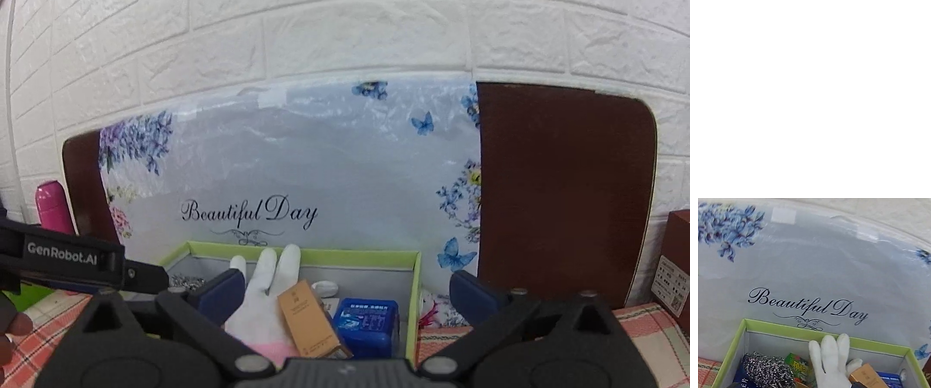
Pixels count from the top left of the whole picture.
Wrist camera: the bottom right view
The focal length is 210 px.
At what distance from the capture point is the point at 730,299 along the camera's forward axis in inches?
11.14

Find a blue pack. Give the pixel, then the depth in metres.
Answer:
(894, 381), 0.286 metres

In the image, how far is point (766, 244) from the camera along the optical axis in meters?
0.257

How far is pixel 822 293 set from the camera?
11.30 inches

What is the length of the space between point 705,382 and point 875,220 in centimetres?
34.2

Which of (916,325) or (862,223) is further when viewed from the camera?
(916,325)

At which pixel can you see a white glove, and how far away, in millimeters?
[830, 374], 254 millimeters

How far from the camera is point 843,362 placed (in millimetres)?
279

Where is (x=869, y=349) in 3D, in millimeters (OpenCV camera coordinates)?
(89, 87, 319)

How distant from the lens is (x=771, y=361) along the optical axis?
0.832 ft

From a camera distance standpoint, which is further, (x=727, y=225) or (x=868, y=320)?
(x=868, y=320)

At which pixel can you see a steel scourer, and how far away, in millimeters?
[769, 374], 237 millimeters

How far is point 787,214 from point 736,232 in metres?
0.067

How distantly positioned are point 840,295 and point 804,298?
0.049 metres

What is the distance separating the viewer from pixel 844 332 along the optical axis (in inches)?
12.25

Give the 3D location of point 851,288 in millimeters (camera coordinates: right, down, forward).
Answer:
(50, -6, 286)

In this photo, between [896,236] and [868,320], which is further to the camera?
[868,320]

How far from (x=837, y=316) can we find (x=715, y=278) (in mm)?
180

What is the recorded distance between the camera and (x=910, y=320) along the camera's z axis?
308mm

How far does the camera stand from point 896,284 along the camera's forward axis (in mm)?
285

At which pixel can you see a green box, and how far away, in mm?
(726, 364), 211 mm

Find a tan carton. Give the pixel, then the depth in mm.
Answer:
(870,379), 249 mm
